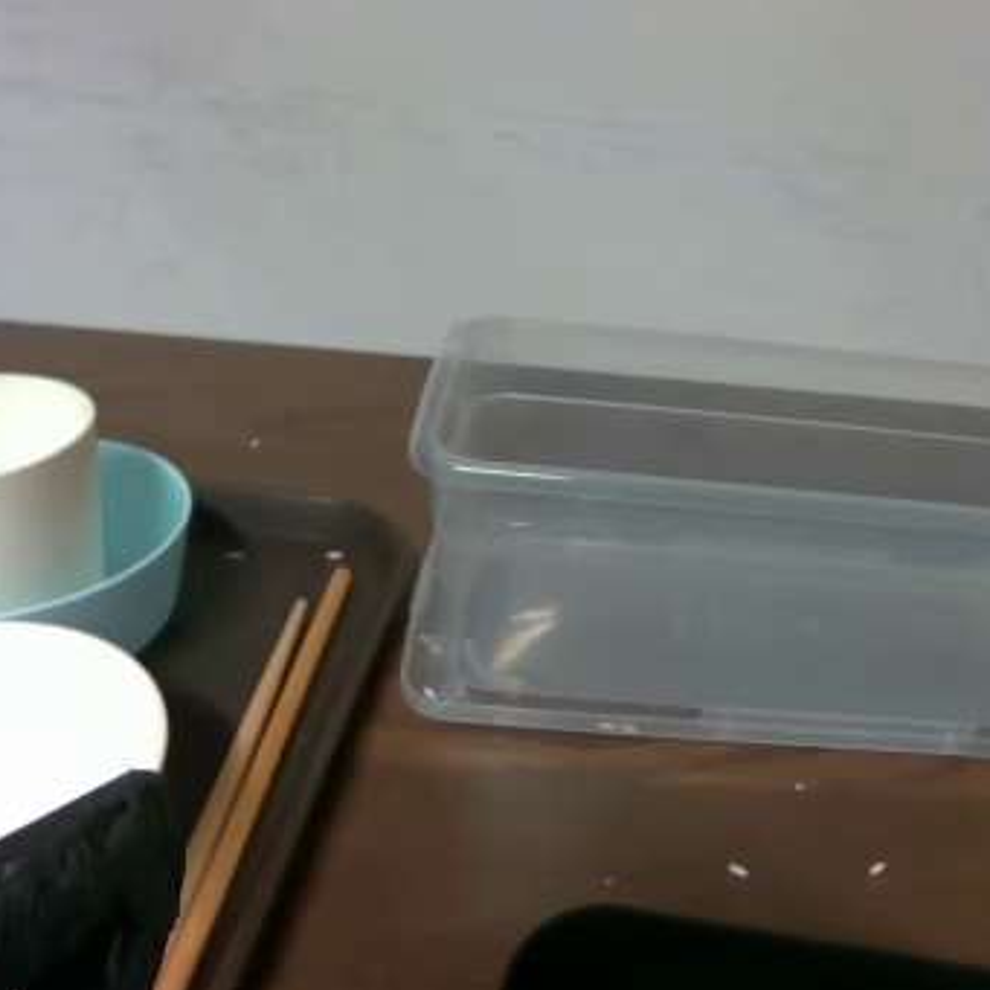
**Turning the camera which way, left or right, would fail to move the blue bowl at (120, 611) toward the centre of the frame?**
right

**Suppose you stand behind the camera facing the same way. Which shoulder, left or right, is the blue bowl at (120, 611) farther from?**
right

